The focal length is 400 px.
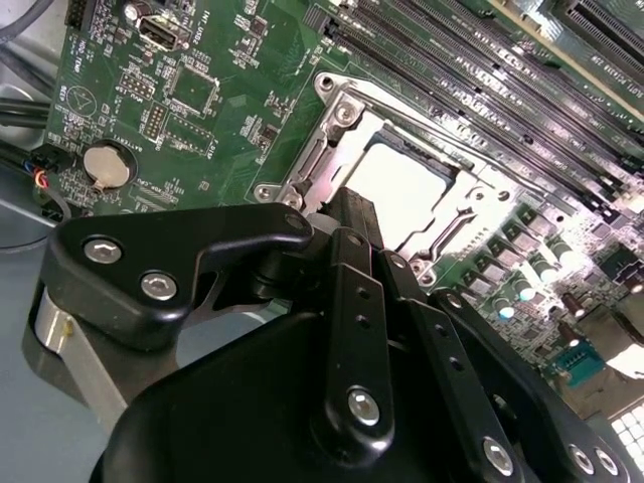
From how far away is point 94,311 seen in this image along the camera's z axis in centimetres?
6.9

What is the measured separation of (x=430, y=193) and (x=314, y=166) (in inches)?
2.03

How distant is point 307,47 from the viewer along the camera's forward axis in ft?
0.500

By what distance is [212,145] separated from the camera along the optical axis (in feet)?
0.571

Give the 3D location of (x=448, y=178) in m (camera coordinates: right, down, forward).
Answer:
(0.055, -0.026, 0.172)

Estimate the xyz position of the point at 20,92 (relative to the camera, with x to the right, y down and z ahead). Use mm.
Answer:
(-137, -67, 180)

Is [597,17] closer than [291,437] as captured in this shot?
No

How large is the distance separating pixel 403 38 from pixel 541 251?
12.3 cm

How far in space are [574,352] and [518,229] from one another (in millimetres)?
97

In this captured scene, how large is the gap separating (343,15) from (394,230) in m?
0.091

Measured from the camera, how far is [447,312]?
0.112 metres

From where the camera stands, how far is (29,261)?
17.0cm

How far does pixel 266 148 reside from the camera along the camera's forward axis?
0.174 metres

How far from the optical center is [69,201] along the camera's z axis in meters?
0.192

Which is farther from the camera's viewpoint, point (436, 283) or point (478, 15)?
point (436, 283)

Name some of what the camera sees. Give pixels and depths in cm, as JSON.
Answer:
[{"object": "cpu", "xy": [403, 185], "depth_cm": 17.2}]

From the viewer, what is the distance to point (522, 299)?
202 mm

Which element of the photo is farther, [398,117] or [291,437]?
[398,117]
